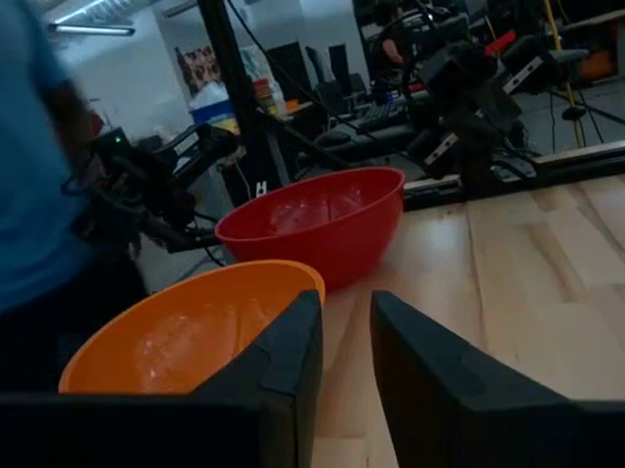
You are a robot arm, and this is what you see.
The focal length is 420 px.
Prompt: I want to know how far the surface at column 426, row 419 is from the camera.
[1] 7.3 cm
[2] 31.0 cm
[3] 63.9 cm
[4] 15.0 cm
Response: 1

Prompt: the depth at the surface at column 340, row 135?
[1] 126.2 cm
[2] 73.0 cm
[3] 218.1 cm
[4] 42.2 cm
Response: 1

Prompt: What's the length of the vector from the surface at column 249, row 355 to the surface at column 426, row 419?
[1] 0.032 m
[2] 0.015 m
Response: 1

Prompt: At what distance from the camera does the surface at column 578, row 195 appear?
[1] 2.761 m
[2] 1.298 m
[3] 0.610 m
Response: 3

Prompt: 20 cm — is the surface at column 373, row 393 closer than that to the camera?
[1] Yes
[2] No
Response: 2

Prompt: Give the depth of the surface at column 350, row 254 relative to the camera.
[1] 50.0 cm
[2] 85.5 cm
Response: 1

